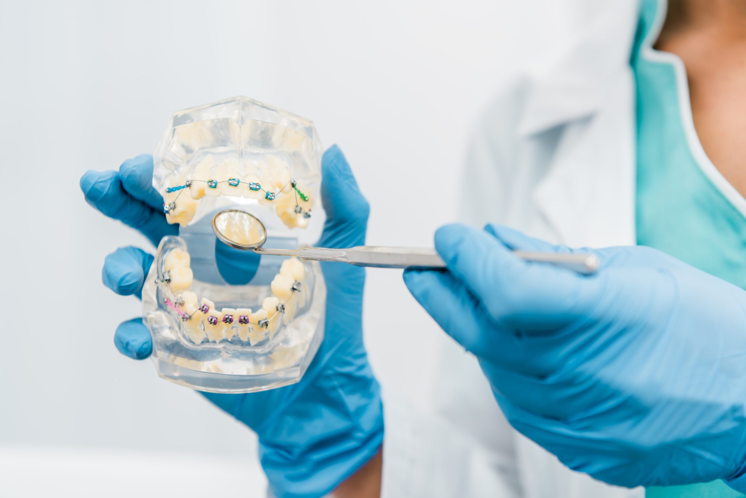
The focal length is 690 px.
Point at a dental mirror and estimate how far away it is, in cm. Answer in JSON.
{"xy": [365, 254], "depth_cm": 25.6}
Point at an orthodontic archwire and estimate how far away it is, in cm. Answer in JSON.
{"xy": [236, 183], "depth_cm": 29.2}
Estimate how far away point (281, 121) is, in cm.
31.0
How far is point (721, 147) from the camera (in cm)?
35.1
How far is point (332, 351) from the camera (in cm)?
34.9
